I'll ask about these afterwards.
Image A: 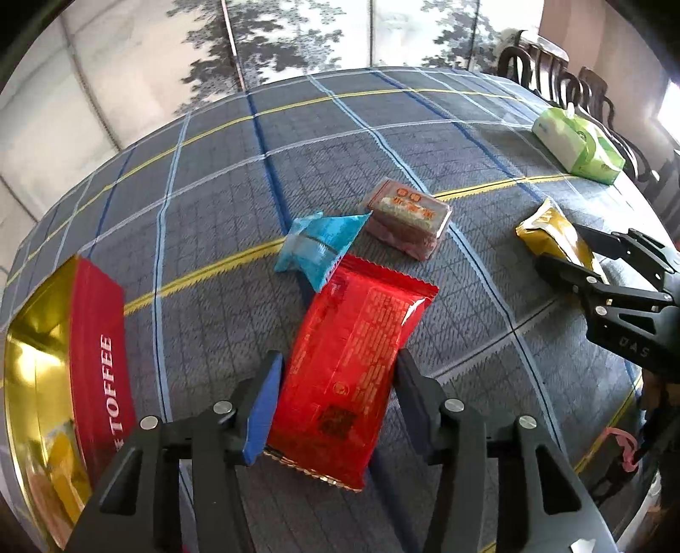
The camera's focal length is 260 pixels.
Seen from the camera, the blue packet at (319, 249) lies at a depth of 12.3 cm.
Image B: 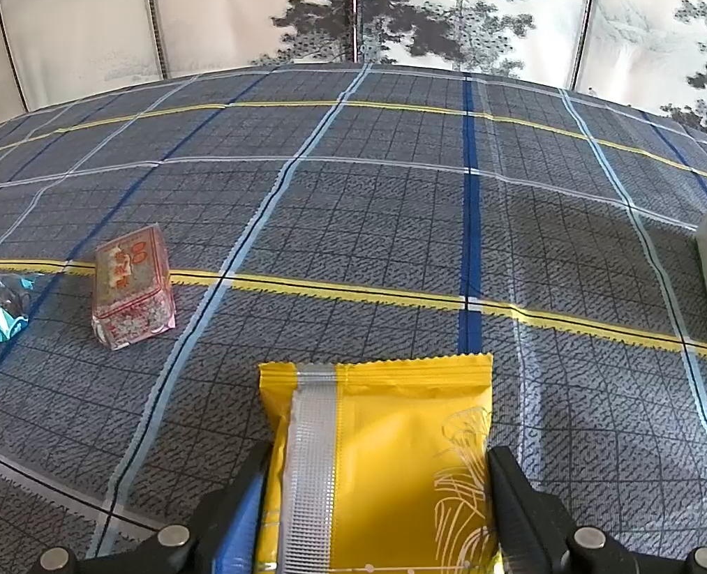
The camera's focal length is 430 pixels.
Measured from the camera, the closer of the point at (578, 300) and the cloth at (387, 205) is the point at (578, 300).
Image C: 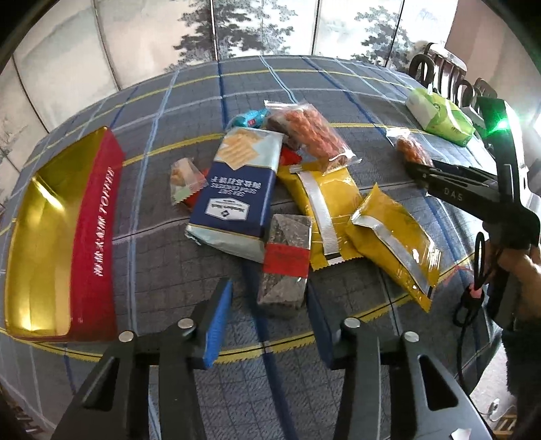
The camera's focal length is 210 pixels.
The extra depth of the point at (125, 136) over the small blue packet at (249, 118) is 5.5 cm.
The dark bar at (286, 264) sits 11.4 cm from the camera.
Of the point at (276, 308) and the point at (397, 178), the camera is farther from the point at (397, 178).
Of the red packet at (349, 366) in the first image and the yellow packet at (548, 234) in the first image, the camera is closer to the red packet.
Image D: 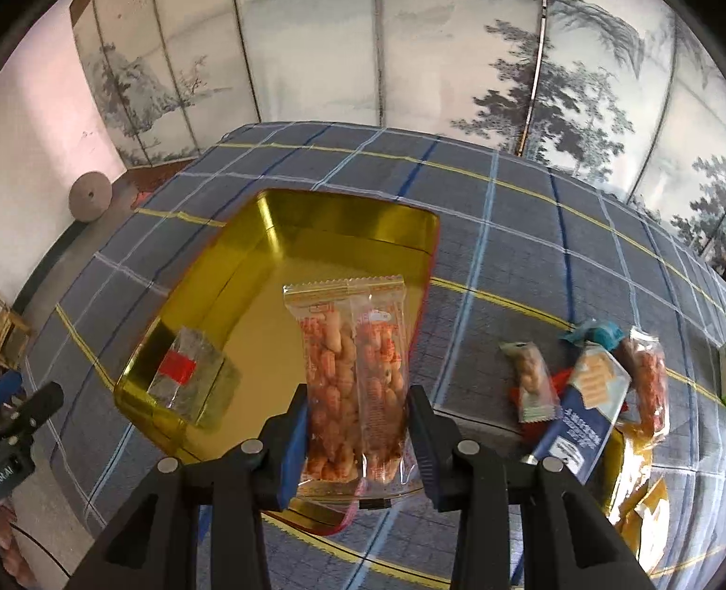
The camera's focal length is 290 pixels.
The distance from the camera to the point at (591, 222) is 30.8 cm.
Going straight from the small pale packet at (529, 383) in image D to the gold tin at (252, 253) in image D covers 26.3 cm.
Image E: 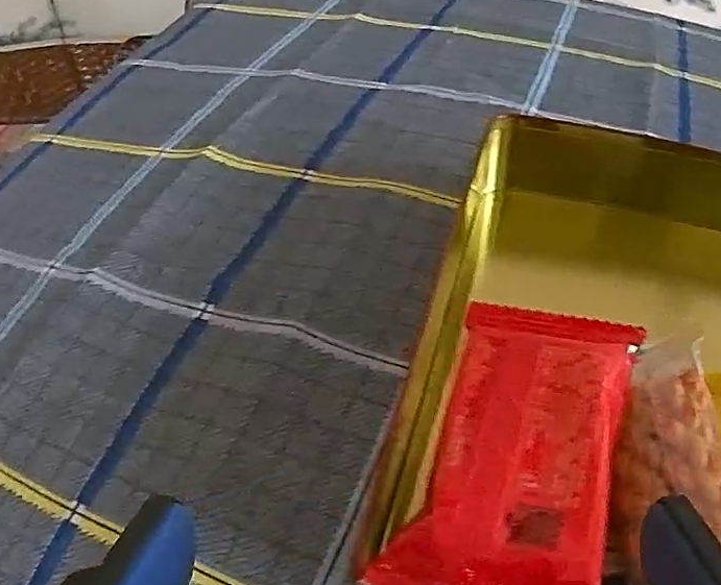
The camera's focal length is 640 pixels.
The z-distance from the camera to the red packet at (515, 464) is 17.0 cm.
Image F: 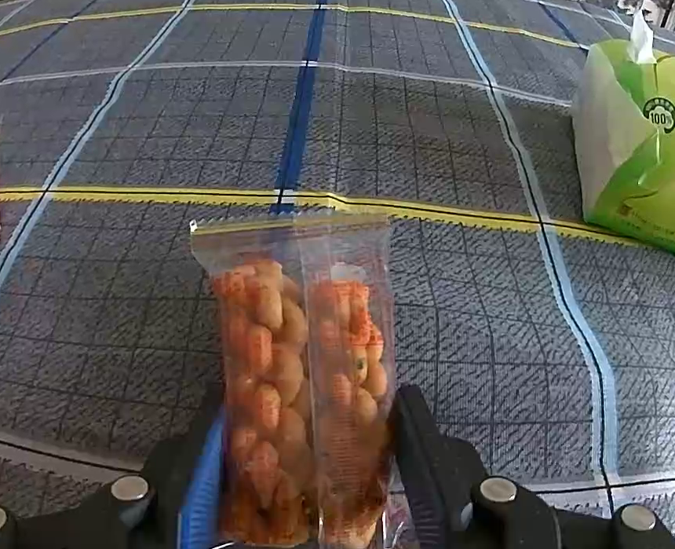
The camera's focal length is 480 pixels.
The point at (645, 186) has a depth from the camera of 15.3 cm.
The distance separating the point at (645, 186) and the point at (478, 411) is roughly 10.7 cm.
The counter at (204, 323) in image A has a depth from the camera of 13.8 cm.
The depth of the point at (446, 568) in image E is 15.1 cm.
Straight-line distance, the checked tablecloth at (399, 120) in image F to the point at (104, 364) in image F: 16.5 cm.
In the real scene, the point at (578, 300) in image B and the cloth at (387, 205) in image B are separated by 10.4 cm, point to point.
